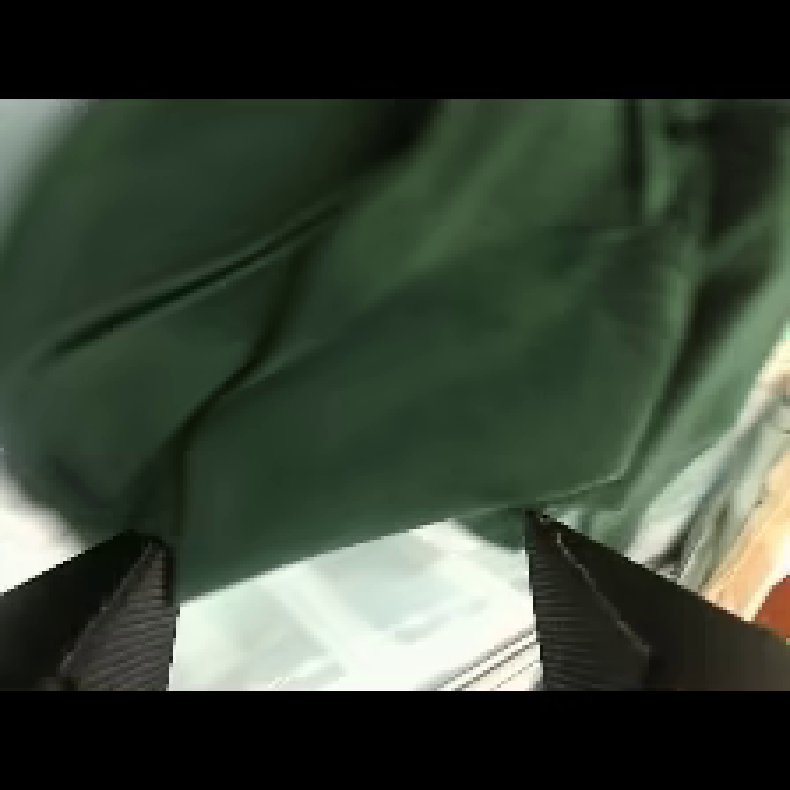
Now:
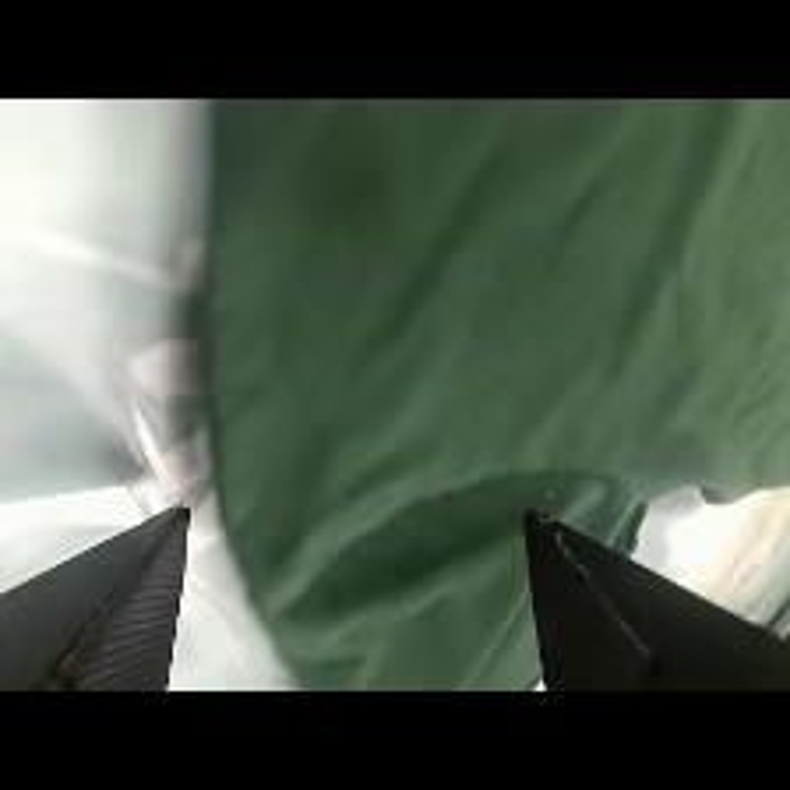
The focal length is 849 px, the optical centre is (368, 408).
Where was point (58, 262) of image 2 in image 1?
out of view
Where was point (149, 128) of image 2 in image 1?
out of view
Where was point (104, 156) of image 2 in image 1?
out of view
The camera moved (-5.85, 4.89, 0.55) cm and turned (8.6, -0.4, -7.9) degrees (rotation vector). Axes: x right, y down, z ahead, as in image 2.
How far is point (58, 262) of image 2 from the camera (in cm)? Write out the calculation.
Same point in image 1: out of view, so can't triangulate
Depth: about 13.7 cm
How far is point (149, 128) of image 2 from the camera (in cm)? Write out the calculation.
Same point in image 1: out of view, so can't triangulate
Depth: about 13.5 cm
